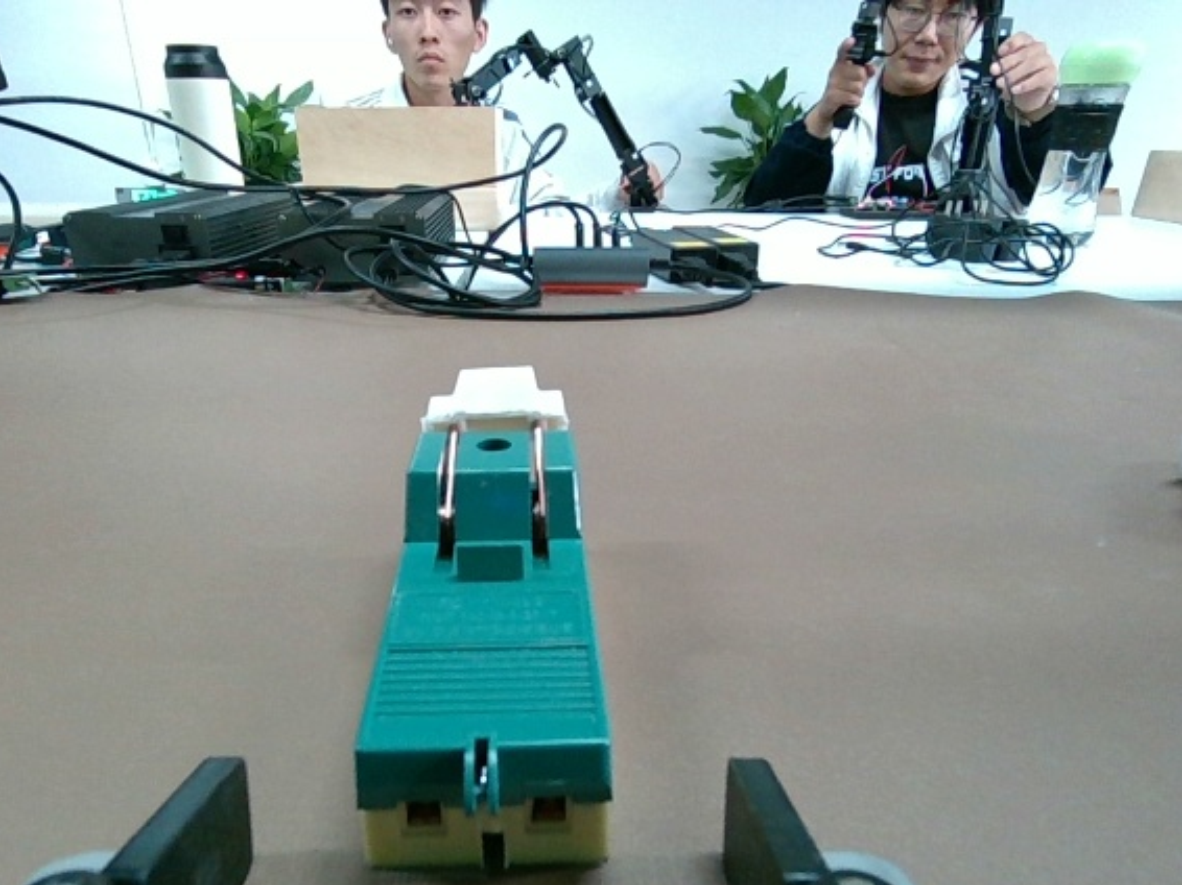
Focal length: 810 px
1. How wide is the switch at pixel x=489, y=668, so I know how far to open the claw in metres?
0.042 m
